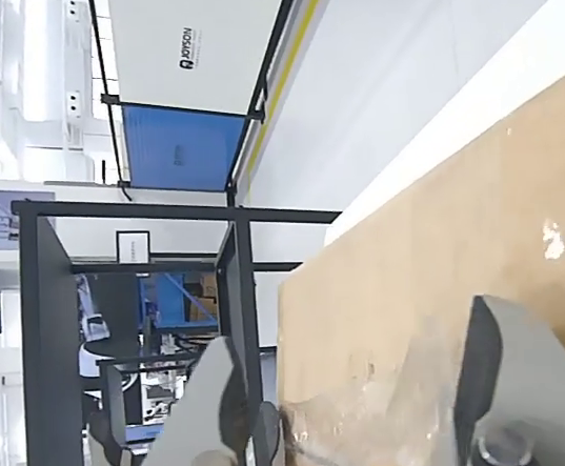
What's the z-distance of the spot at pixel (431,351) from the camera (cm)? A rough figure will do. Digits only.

15

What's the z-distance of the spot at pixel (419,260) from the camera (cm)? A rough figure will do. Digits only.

17

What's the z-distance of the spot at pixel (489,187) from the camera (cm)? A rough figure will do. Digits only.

13

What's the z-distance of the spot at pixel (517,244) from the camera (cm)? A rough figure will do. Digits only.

12

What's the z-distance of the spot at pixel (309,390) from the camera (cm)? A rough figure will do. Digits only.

30

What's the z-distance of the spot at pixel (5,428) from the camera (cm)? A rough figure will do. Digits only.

547

